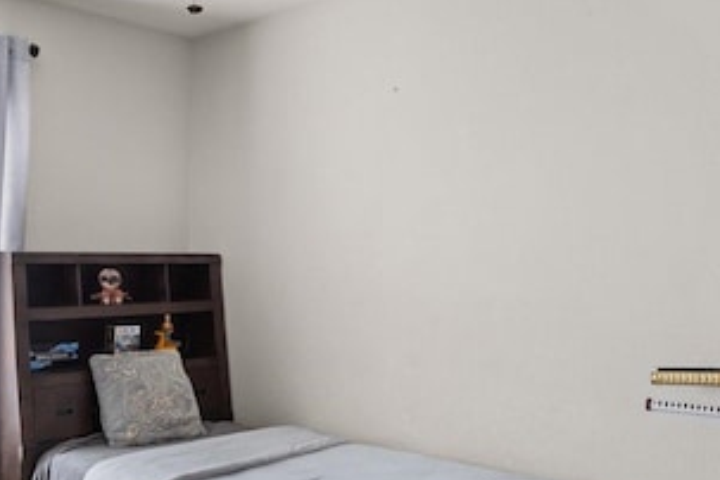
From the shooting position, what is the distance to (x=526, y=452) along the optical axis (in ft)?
9.72

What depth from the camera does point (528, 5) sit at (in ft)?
9.96

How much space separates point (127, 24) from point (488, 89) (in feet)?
5.86

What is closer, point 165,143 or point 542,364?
point 542,364

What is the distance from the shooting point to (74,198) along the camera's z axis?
12.0 ft

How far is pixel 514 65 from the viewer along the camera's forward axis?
3.07 m

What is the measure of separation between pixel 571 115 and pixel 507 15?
17.7 inches

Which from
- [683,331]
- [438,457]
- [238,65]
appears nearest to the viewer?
[683,331]

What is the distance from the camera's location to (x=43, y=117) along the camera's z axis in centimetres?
354

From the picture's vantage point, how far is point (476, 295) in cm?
313

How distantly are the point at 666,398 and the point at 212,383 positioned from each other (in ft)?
6.07

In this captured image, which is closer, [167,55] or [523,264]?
[523,264]

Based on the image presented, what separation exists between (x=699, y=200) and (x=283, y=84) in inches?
73.0

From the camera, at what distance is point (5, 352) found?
3.10 metres

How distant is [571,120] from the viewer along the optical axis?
9.59ft

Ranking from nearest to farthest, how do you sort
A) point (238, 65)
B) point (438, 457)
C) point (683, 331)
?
point (683, 331) < point (438, 457) < point (238, 65)

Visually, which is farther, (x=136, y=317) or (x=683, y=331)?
(x=136, y=317)

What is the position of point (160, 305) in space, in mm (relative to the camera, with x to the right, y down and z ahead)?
(-853, 278, 3526)

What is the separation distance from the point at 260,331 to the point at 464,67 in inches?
59.0

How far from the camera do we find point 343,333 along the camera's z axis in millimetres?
3525

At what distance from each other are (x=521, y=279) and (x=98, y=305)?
1.67 metres

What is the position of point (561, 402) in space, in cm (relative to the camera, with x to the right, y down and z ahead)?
(66, 54, 290)

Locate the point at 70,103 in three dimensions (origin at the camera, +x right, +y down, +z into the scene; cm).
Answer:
(-129, -61, 364)
